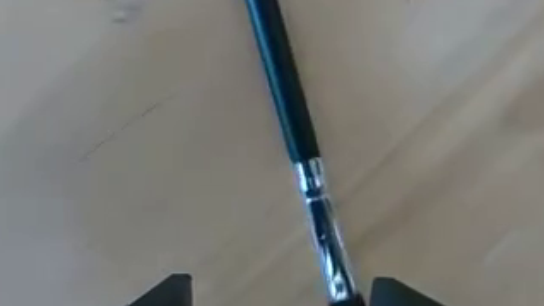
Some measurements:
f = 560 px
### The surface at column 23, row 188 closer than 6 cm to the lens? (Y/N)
N

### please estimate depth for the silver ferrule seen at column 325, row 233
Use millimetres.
116 mm or so.

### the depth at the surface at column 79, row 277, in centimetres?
Roughly 11.1 cm from the viewpoint.

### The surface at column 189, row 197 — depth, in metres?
Around 0.113 m.

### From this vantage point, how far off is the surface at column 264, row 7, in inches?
4.3 in.

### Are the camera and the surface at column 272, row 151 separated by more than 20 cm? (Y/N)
N

